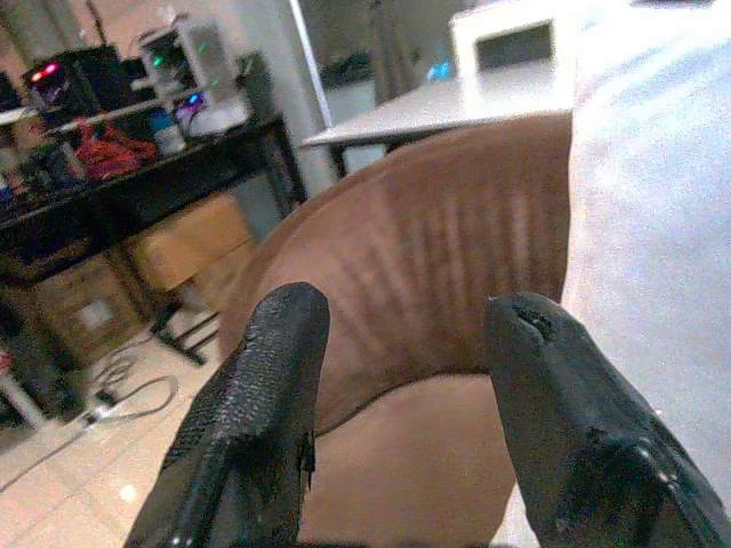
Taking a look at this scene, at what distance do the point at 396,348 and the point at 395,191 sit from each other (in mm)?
245

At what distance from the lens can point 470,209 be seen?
26.53 inches

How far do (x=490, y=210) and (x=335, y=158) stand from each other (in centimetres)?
50.9

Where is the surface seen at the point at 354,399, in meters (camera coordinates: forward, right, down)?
(0.725, -0.018, 0.189)

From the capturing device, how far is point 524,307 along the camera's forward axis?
0.088 m

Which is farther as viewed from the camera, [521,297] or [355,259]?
[355,259]

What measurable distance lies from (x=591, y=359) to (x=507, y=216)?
61.0cm

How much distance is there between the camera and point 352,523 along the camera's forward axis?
53.6 cm

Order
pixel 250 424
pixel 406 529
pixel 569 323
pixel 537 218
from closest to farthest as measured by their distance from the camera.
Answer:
1. pixel 250 424
2. pixel 569 323
3. pixel 406 529
4. pixel 537 218

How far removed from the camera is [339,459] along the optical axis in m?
0.644

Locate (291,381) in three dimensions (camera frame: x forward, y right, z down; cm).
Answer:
(6.7, -1.1, 1.5)

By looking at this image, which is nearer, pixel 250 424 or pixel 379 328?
pixel 250 424

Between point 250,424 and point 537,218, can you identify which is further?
point 537,218

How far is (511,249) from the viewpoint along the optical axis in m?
0.650

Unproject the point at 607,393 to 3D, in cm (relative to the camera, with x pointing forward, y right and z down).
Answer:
(6.5, 3.4, 1.6)

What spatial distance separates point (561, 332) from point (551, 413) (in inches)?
0.58

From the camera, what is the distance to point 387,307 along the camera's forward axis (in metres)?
0.714

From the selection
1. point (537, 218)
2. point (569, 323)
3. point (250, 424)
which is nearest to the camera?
point (250, 424)

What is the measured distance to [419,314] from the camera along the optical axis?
71.6cm

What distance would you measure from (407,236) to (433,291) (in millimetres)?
92

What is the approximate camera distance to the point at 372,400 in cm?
74.2

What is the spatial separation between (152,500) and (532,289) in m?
0.641

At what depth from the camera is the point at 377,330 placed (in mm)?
717
